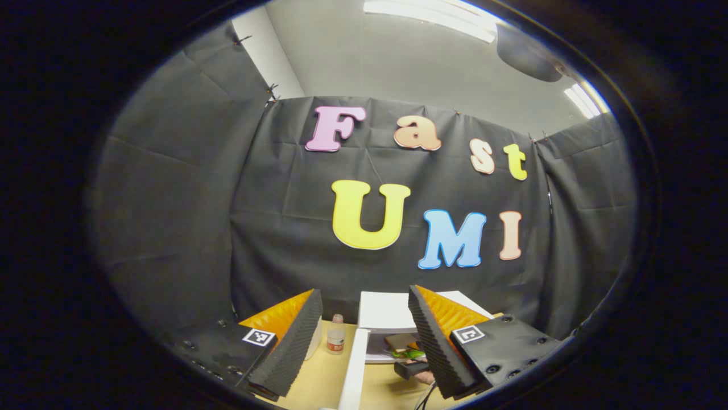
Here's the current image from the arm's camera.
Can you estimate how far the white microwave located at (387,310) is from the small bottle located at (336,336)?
19.0 cm.
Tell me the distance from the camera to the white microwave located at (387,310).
49.2 cm.
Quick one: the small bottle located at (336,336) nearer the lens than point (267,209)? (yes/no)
Yes.
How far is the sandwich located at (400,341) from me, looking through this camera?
48.6 cm.
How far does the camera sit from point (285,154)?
84.3 cm.
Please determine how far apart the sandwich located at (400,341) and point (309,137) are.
114.2 cm.
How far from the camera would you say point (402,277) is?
74.2 cm.
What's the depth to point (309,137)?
87.6 cm.
